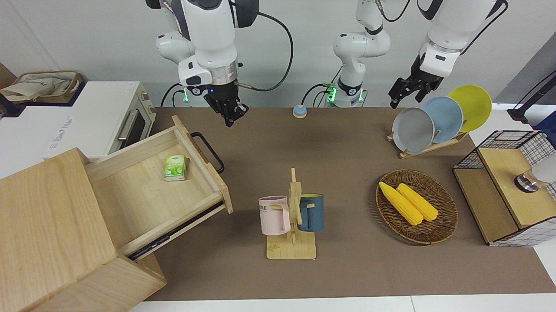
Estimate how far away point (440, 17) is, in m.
0.58
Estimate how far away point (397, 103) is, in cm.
76.3
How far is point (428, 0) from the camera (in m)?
0.60
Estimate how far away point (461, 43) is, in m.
0.59
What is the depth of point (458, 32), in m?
0.57
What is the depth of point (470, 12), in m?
0.53
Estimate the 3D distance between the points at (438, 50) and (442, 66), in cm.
4.2
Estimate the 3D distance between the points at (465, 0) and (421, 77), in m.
0.19
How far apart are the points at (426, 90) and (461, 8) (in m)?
0.25
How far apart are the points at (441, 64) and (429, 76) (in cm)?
7.3
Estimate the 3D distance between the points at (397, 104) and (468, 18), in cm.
26.4
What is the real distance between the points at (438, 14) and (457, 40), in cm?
7.2
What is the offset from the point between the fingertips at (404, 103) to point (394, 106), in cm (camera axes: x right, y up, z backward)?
-4.1, -1.5, 2.5
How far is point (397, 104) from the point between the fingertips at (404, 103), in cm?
5.4
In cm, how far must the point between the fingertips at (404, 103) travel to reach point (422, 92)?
5.5
